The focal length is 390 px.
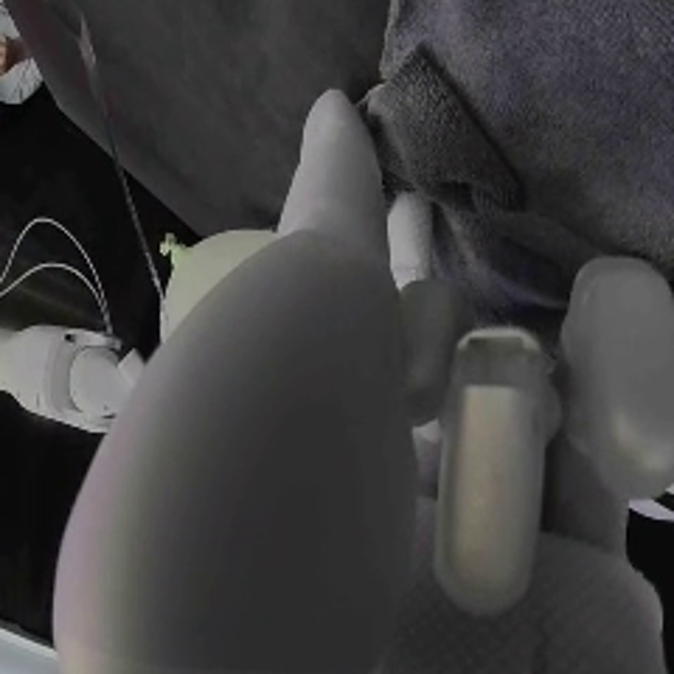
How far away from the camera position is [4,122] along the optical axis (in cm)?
82.7

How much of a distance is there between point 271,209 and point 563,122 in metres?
0.247

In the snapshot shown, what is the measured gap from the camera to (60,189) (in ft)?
3.172

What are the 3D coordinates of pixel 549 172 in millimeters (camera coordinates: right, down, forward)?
(53, -32, 83)

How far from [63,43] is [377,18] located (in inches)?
12.39

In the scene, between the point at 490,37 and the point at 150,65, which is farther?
the point at 150,65

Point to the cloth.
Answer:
(638, 108)

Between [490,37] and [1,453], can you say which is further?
[1,453]

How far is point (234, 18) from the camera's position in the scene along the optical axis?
0.382 ft

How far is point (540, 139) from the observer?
78 millimetres

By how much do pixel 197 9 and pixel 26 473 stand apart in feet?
4.412

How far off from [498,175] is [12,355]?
622 millimetres

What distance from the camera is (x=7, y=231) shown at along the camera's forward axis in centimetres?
89.1

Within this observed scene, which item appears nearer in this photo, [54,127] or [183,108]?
[183,108]

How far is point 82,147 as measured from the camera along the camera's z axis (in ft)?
3.219

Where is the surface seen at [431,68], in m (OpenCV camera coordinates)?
(0.023, -0.051, 0.081)

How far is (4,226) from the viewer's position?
884 millimetres

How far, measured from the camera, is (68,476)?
105.4 centimetres
